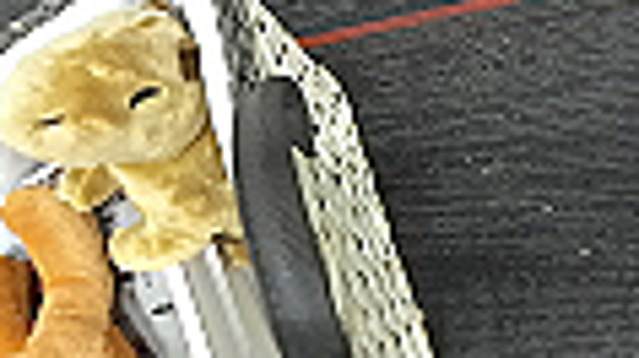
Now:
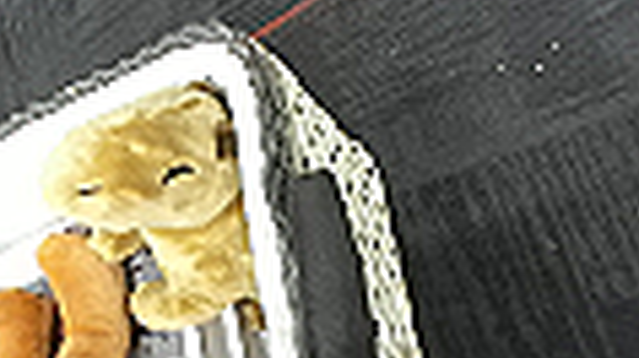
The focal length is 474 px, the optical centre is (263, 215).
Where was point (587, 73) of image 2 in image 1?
out of view
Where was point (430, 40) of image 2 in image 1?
[562, 177]
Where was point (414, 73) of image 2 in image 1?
[514, 221]
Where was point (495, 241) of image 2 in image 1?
out of view
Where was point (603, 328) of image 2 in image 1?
out of view
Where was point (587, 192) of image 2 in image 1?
out of view
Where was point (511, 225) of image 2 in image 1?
out of view
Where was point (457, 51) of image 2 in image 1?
[606, 216]
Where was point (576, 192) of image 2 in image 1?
out of view
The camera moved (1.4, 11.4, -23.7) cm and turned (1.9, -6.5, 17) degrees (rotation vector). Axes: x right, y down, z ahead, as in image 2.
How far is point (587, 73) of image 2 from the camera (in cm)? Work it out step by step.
Same point in image 1: out of view, so can't triangulate
Depth ≈ 41.6 cm
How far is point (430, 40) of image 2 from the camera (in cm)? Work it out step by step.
Same point in image 1: (562, 177)
Lens distortion: small
With the camera's turn undone = (562, 177) rotated by (-1.9, 6.5, -17) degrees = (616, 90)
Shift in x = 616 - 430 = 186 px
Pixels from centre = 616 - 263 = 353 px
Depth = (focal length * move right - pixels from centre * move ahead) / shift = (474 * 1.4 - 353 * (-23.7)) / 186 = (663.6 - (-8366.1)) / 186 = 9029.7 / 186 = 48.5 cm
